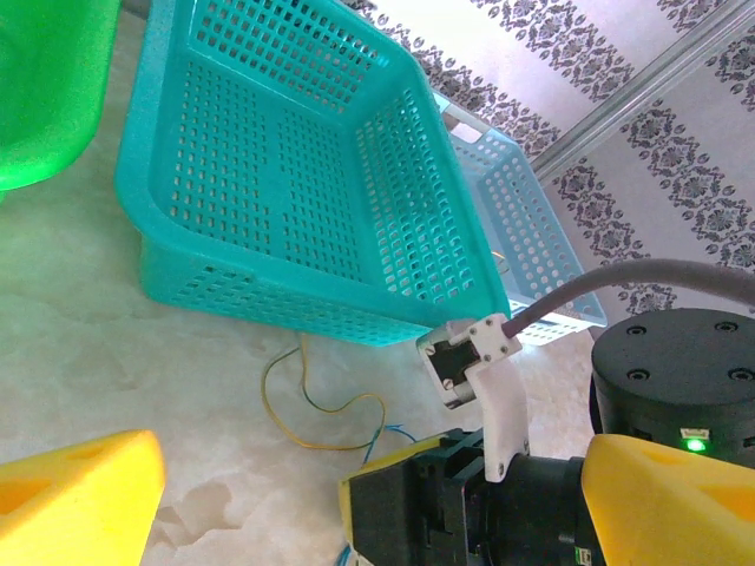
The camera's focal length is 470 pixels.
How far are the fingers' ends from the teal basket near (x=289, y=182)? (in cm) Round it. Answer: 36 cm
